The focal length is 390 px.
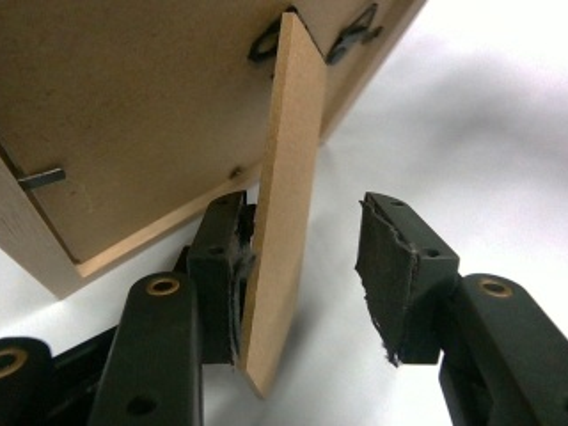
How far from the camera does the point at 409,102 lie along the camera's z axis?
257 millimetres

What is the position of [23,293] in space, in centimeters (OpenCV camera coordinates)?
(-10.3, 3.2, 14.7)

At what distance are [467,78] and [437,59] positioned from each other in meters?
0.03

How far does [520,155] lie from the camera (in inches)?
9.58

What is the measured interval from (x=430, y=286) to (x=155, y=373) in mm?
53

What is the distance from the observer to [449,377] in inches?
2.89

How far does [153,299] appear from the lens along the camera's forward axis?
68mm

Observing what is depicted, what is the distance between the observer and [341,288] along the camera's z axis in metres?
0.17

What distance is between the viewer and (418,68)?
0.28 meters

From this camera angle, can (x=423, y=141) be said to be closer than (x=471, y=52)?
Yes

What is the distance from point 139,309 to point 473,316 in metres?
0.06

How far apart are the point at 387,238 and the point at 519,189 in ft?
0.59

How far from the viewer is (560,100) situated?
0.28 meters

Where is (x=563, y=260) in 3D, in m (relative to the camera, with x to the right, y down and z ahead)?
(0.143, 0.024, 0.201)

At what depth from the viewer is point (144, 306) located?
67 millimetres

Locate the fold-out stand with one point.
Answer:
[284, 178]

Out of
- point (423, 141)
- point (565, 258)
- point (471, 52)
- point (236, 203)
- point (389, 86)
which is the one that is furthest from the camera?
point (471, 52)

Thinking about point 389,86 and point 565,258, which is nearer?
point 565,258
